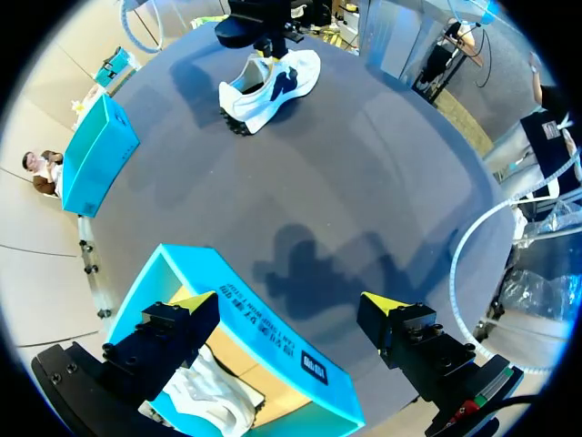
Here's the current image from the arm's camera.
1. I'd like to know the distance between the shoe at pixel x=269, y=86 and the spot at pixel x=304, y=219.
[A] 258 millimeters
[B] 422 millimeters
A
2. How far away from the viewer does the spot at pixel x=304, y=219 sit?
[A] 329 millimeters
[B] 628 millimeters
A
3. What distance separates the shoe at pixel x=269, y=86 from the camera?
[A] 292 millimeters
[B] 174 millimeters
A
